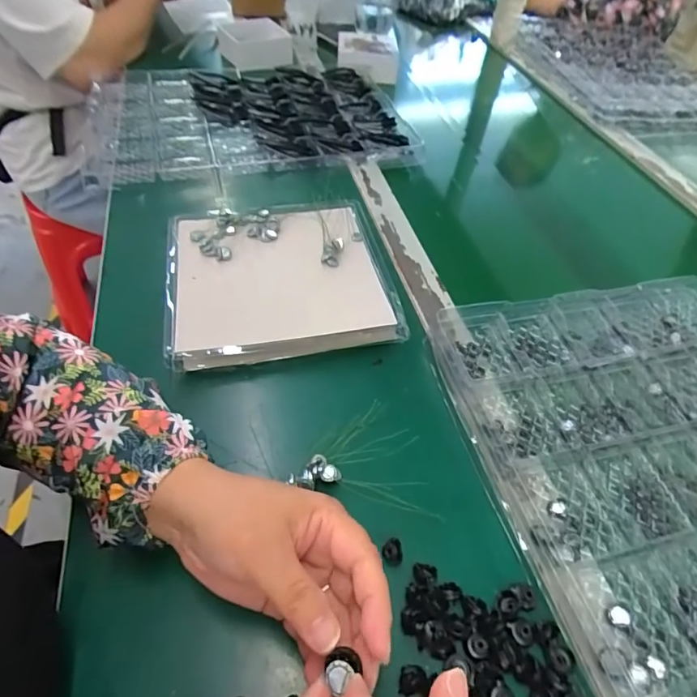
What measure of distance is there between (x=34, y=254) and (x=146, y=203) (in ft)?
5.31

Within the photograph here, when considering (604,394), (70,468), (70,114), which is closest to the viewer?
(70,468)

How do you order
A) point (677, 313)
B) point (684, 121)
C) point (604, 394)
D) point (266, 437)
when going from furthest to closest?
point (684, 121) > point (677, 313) > point (604, 394) > point (266, 437)

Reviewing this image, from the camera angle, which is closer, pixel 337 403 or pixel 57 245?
pixel 337 403

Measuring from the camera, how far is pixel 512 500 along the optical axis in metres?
0.33

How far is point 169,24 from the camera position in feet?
3.17

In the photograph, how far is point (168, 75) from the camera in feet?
2.59

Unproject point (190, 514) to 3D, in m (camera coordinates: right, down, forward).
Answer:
(-0.080, 0.084, 0.234)

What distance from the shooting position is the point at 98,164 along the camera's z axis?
58.6 centimetres

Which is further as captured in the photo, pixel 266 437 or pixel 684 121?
pixel 684 121

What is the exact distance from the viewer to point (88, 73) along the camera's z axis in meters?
0.81

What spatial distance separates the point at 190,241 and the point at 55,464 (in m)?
0.26

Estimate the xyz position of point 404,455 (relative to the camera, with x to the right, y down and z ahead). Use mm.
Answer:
(48, 90, 389)

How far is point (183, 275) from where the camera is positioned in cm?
45.3

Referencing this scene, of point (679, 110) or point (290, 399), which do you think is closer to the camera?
point (290, 399)

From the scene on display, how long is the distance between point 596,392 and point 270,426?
276 millimetres

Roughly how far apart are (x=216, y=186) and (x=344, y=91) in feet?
1.12

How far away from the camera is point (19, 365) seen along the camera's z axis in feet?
0.94

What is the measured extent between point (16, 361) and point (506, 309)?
381 millimetres

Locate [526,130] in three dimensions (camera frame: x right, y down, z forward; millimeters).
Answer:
(656, -803, 1701)

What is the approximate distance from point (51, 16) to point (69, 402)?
0.77 meters

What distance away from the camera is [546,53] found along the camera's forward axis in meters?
1.03

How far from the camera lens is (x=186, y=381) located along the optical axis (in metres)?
0.40
